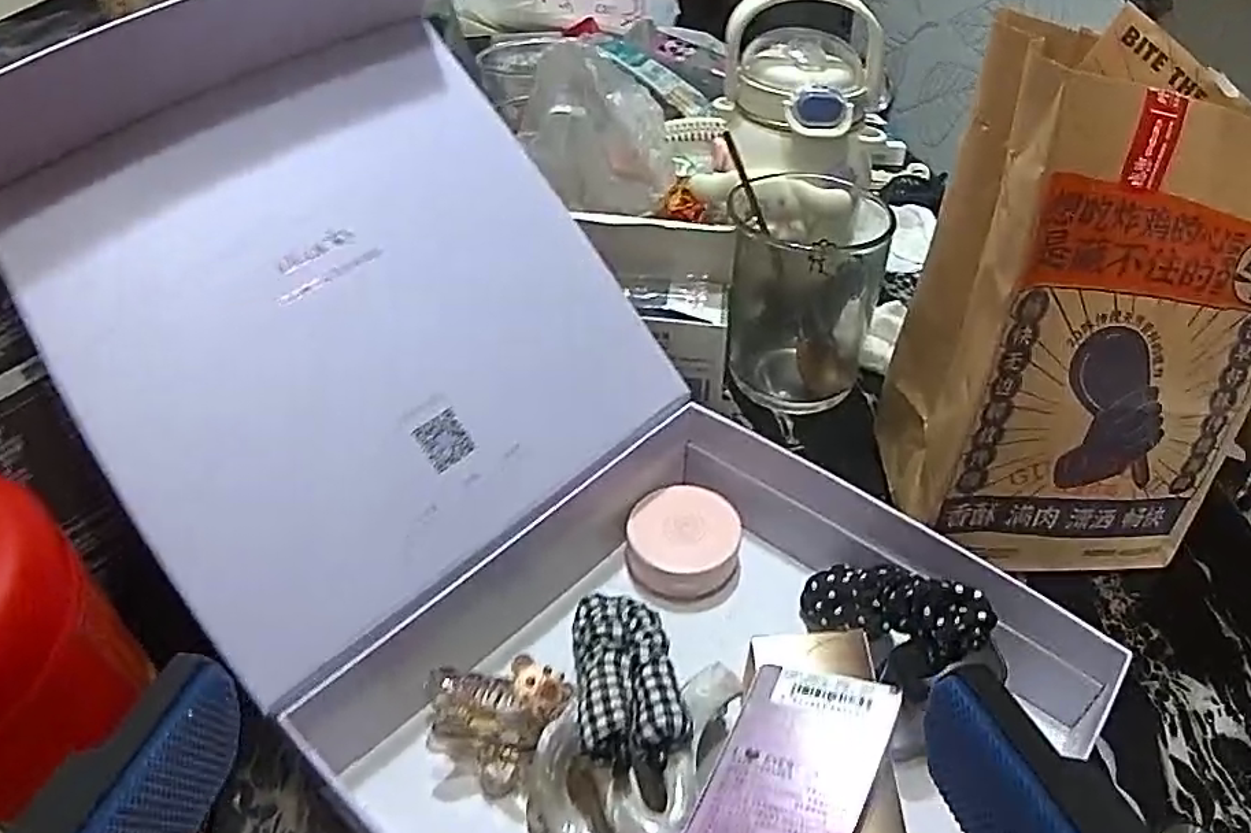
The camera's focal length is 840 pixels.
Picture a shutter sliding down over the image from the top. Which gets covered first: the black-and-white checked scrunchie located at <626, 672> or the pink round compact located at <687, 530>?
the pink round compact
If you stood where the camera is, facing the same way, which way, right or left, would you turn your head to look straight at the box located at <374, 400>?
left
